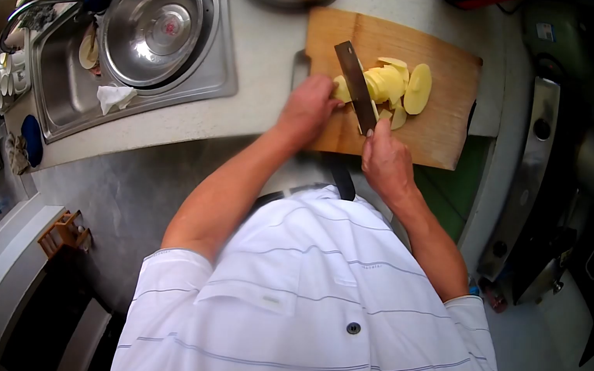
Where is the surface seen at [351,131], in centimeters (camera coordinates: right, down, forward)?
(10.9, -10.8, 46.2)

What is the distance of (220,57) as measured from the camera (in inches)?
16.05

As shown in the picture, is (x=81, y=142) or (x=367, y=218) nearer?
(x=367, y=218)

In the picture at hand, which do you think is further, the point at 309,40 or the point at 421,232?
the point at 309,40

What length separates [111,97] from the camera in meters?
0.42

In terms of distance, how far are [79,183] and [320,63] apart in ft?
6.76

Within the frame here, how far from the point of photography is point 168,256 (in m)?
0.24

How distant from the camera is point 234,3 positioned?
35.0cm

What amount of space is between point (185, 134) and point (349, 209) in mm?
386

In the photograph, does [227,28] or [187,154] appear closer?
[227,28]

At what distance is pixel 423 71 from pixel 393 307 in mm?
398

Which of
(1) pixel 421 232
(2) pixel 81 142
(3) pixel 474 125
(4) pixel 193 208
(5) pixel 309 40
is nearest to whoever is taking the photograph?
(4) pixel 193 208

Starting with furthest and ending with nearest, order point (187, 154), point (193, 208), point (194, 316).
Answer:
1. point (187, 154)
2. point (193, 208)
3. point (194, 316)

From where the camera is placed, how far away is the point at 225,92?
441 mm

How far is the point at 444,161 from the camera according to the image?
48.6 centimetres

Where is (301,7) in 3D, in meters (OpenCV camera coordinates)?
(0.011, -0.337, 0.358)

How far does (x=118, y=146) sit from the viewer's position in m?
0.49

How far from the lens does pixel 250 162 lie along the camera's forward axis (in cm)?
35.2

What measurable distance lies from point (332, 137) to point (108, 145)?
22.71 inches

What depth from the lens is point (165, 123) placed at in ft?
1.54

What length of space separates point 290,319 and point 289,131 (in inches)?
10.94

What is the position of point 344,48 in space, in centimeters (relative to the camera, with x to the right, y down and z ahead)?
(7.5, -21.2, 32.1)

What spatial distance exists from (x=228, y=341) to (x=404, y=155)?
0.34 meters
